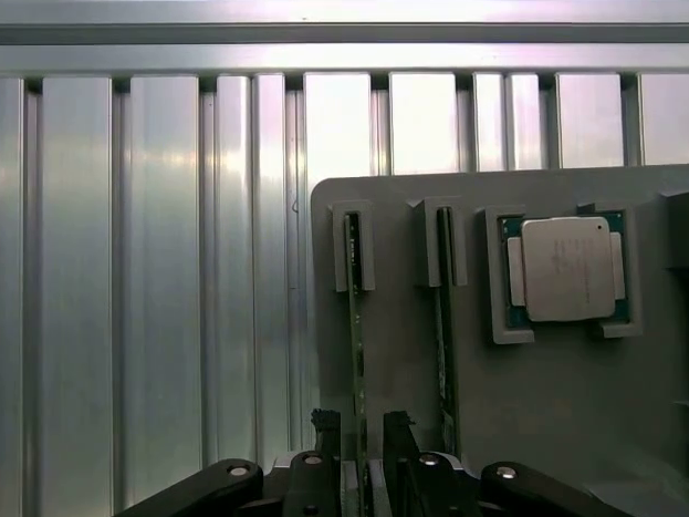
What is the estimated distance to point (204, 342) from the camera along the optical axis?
0.194 metres

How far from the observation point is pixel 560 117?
0.672ft

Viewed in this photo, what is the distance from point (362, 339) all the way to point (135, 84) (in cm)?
15.5

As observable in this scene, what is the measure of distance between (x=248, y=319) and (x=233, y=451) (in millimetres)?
59

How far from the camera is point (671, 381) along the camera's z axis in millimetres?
193

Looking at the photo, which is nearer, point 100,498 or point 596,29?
point 100,498

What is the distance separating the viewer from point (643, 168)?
0.200 metres

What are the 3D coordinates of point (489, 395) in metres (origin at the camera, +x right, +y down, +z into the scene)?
(0.063, 0.060, 0.189)

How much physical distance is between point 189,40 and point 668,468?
0.957 ft

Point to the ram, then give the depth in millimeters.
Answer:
(355, 322), 174 millimeters

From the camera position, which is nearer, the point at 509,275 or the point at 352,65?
the point at 509,275

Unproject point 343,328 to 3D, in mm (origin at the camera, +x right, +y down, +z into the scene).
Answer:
(0, 30, 189)

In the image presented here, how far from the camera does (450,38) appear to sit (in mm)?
207

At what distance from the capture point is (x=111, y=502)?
0.617 feet

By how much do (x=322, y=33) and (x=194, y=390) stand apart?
17.4cm

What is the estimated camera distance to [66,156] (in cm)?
19.5

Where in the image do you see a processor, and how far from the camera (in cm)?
[567, 270], 18.0 cm

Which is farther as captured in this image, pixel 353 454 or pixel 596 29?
pixel 596 29

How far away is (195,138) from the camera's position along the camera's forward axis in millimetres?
198
